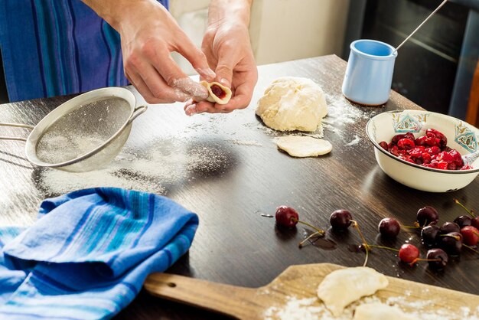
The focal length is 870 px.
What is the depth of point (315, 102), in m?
1.285
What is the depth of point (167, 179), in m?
1.137
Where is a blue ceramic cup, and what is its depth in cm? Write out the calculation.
Pixel: (369, 72)
Endpoints: (363, 104), (375, 40)
Apparent size = sqrt((375 - 363)**2 + (104 - 40)**2) = 65 px
Actual size ~ 10.1 cm
Depth = focal length * actual size / apparent size = 870 * 10.1 / 65 = 135.2 cm
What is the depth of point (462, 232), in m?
1.057
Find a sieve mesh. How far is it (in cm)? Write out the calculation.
Pixel: (83, 129)
Endpoints: (37, 156), (128, 103)
Apparent size = sqrt((128 - 37)**2 + (156 - 103)**2) = 105 px
Actual size ~ 14.4 cm
Depth = focal length * actual size / apparent size = 870 * 14.4 / 105 = 119.3 cm
